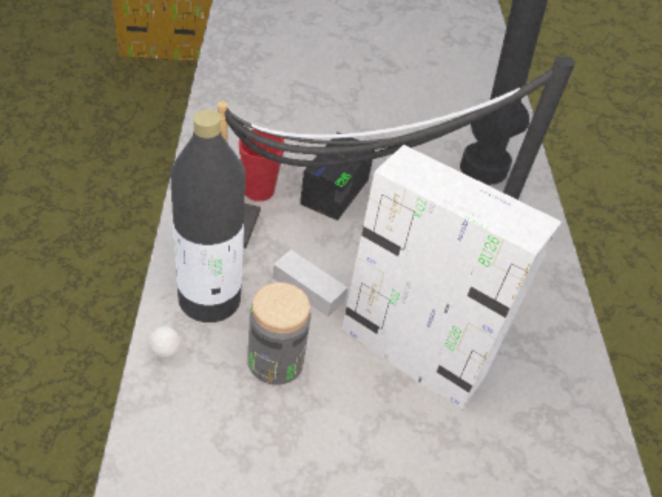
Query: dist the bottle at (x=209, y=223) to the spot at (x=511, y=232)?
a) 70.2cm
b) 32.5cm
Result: b)
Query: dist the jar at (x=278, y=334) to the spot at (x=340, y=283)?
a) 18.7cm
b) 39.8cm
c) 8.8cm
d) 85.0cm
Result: a)
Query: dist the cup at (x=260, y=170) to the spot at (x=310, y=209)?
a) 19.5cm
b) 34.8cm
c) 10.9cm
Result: c)
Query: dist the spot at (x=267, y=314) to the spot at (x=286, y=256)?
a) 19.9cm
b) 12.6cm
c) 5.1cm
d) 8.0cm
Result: a)
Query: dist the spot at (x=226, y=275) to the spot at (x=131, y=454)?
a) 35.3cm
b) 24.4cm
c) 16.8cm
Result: b)
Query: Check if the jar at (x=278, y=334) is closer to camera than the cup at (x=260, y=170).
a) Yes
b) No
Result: a)
